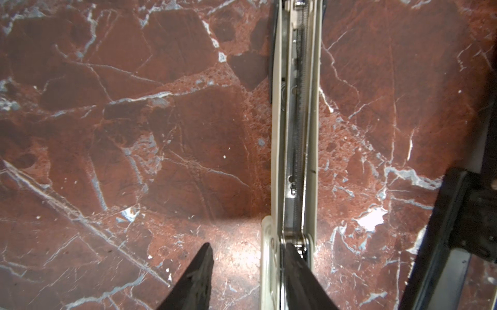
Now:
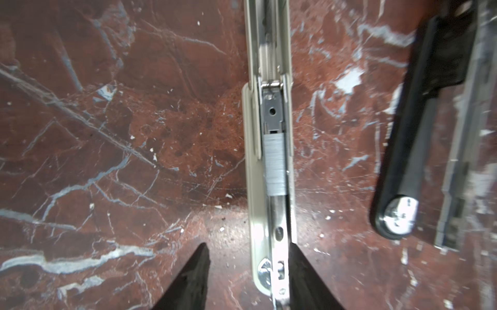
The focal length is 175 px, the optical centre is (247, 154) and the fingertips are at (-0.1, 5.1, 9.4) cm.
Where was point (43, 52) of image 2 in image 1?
[75, 174]
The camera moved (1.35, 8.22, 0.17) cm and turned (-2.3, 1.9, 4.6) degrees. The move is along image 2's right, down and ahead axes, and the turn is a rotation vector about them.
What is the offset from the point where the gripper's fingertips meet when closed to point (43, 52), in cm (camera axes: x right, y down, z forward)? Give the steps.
Same point in image 1: (75, 174)
Lens distortion: small
Corrected for the turn = (75, 174) rotated by (2.3, -1.9, -4.6) degrees = (66, 182)
Disparity in y = 182 - 52 = 130 px
Pixels from centre = 182 - 154 = 28 px
Depth = (focal length * move down - pixels from centre * move ahead) / disparity = (175 * 8.22 - 28 * 0.17) / 130 = (1438.5 - 4.76) / 130 = 1433.74 / 130 = 11.0 cm
Right of the camera ~ -12.9 cm
Down from the camera ~ -6.0 cm
From the fingertips = (right, down, depth) - fingertips = (-12.9, -6.0, 11.0) - (-0.1, 5.1, 9.4) = (-12.8, -11.1, 1.6) cm
Would the fingertips close on that exact spot? no
